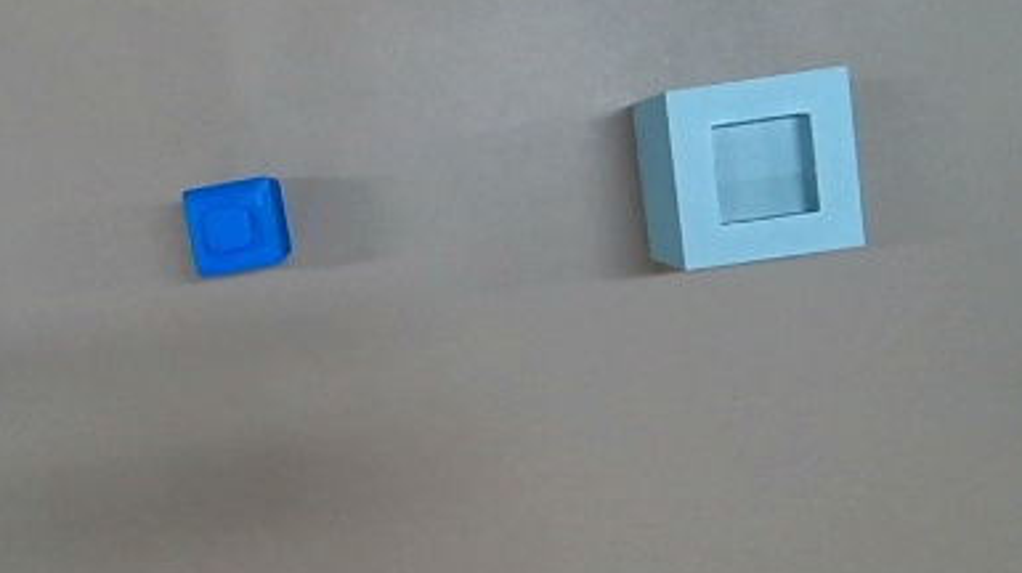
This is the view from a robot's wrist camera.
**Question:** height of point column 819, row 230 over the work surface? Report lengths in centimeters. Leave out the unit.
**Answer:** 7.9

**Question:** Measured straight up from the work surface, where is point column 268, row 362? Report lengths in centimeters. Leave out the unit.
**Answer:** 0.0

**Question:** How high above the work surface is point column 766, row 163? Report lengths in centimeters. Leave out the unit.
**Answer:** 7.4

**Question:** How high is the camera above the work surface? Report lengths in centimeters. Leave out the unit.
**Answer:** 59.8

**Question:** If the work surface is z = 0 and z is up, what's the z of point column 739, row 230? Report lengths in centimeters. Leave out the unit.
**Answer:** 7.8

